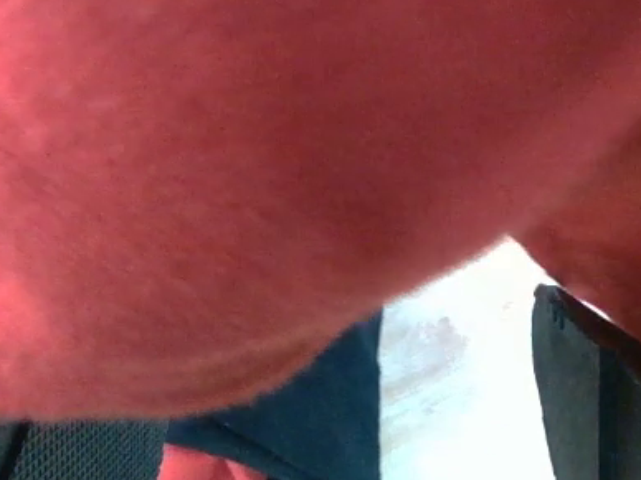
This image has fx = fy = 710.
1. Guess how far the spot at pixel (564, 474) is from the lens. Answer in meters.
That's 0.121 m.
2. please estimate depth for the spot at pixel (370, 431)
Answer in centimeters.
19.4 cm or so.
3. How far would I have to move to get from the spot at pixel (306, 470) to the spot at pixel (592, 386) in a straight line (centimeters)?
About 8.7 cm apart.
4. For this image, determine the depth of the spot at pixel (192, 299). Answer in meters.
Looks like 0.065 m.
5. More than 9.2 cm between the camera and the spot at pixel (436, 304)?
Yep.
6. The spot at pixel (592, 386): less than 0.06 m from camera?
Nope.
